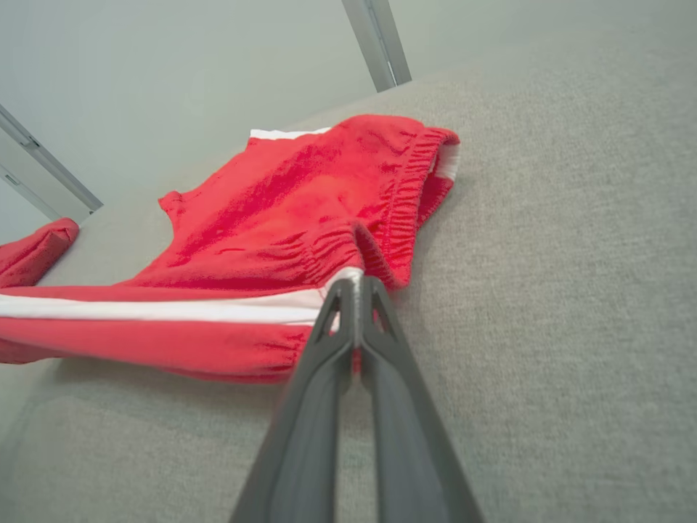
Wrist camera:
* **distance camera to point (428, 112):** 30.5 centimeters
* **camera depth of point (194, 417):** 19.9 centimeters
* **camera distance difference point (261, 421) vs point (496, 375):** 3.4 centimeters
* **deeper object, point (131, 474) vs point (209, 59):** point (209, 59)
* **point (169, 383) z distance from camera:** 22.2 centimeters
* **true distance point (169, 383) to point (209, 59):** 73.2 centimeters
